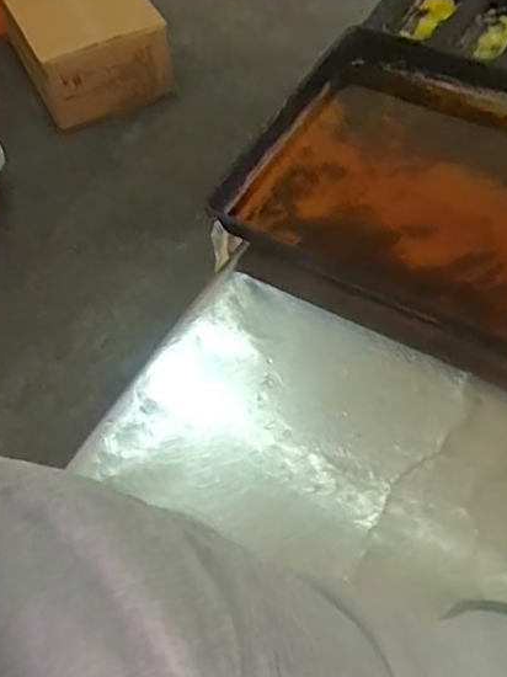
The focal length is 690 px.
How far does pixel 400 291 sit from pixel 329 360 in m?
0.13

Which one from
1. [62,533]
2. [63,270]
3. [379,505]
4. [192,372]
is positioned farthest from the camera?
[63,270]

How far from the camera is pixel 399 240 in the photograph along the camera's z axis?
2.781ft

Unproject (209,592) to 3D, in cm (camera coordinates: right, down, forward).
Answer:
(-1.3, 7.4, 19.4)

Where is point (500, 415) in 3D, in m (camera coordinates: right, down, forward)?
(0.251, 0.081, 0.718)

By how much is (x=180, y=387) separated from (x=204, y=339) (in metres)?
0.07

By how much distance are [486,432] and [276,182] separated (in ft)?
1.38

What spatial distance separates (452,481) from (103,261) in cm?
133.4

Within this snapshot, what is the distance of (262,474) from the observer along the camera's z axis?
0.68 metres

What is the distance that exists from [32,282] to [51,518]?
69.87 inches

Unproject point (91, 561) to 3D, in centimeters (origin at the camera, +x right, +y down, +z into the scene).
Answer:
(-4.2, 5.8, 17.3)

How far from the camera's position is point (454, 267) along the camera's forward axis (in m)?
0.83

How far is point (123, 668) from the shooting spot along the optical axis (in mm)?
164

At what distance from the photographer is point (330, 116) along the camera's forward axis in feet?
3.37

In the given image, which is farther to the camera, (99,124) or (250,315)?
(99,124)

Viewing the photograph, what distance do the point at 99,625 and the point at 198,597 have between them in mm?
34

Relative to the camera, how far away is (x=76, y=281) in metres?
1.84

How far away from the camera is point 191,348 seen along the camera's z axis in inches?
30.45

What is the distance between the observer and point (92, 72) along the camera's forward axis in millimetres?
2058

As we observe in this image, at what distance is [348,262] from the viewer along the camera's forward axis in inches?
32.71

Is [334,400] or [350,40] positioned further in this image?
[350,40]

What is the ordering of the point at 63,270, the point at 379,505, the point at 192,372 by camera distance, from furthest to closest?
1. the point at 63,270
2. the point at 192,372
3. the point at 379,505

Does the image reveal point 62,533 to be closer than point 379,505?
Yes
